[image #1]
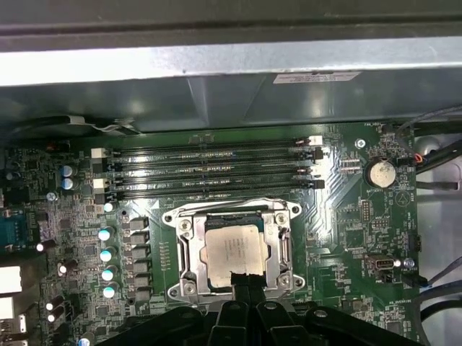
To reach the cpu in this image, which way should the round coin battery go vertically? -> Down
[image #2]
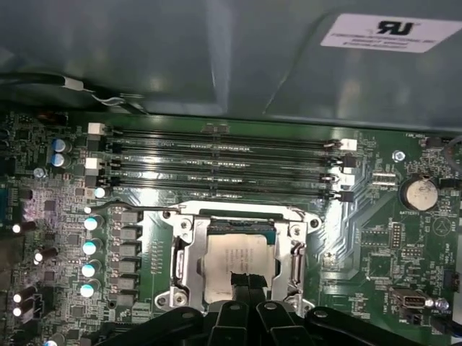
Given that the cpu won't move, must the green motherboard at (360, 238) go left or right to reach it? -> Left
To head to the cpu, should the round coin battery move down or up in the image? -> Down
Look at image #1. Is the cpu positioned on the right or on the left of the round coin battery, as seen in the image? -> Left
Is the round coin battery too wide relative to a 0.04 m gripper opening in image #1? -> No
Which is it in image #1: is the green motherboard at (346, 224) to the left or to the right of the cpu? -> Right
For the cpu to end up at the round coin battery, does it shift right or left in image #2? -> Right
